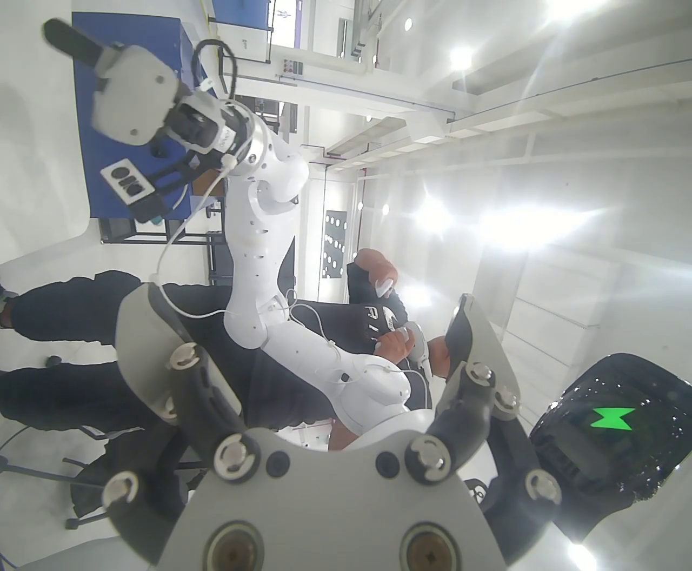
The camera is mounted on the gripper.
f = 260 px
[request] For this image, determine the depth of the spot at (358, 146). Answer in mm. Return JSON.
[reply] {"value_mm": 7070}
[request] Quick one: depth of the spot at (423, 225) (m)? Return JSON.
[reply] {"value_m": 6.013}
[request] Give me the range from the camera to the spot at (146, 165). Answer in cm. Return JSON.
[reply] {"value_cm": 52.9}
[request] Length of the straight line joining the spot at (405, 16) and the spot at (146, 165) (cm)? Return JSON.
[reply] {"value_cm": 664.1}
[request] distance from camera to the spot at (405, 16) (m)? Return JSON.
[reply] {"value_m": 4.627}
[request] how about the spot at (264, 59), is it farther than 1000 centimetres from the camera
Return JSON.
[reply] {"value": false}
